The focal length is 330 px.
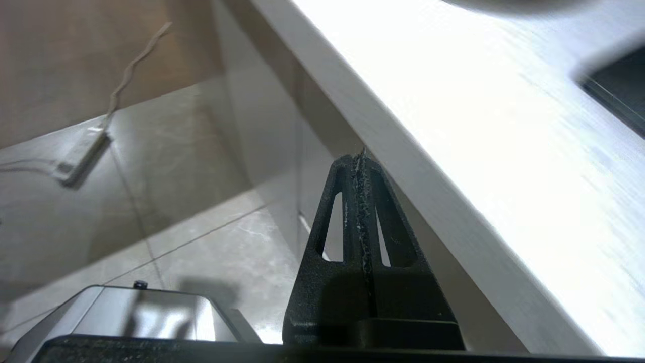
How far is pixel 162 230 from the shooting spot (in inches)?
38.53
